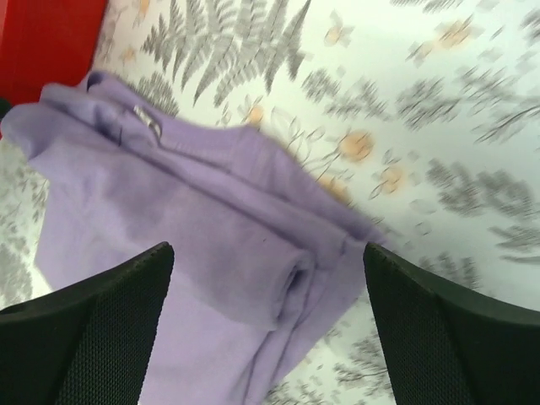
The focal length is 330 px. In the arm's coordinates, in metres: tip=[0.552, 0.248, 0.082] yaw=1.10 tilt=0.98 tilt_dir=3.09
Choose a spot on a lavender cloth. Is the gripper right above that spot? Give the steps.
Lavender cloth: at (268, 270)
Where the gripper would land: (307, 240)
Offset right in the picture ≈ -0.012 m
Offset up in the picture ≈ -0.015 m
Picture right, in the arm's axes = (cos(yaw), sin(yaw)) = (cos(1.10), sin(1.10)) = (0.454, 0.891)
Picture up, in the arm's axes = (-sin(yaw), cos(yaw)) = (-0.891, 0.454)
Move = offset right × picture right + offset up × picture up = -0.012 × (0.454, 0.891) + (-0.015) × (-0.891, 0.454) = (0.008, -0.018) m
Target = tip + move = (0.552, 0.248) + (0.008, -0.018) = (0.560, 0.230) m
Length of the move = √(0.008² + (-0.018)²) = 0.01970 m
Lined up (within 0.02 m)? 0.01970 < 0.02, so yes
